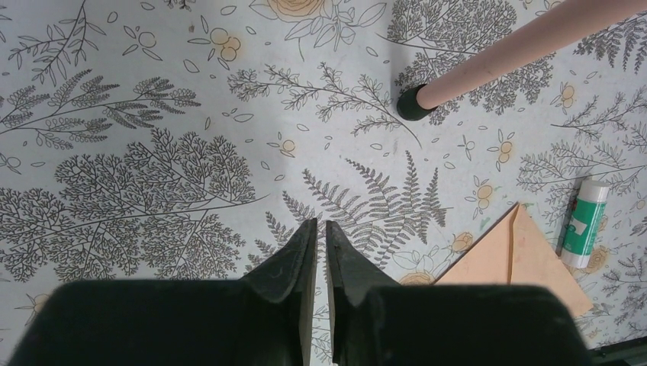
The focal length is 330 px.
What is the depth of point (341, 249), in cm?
10.6
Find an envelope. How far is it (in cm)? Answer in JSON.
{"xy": [510, 258], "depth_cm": 27.6}
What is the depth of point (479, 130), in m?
0.23
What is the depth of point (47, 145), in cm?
17.5
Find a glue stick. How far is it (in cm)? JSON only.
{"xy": [581, 235], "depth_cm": 27.1}
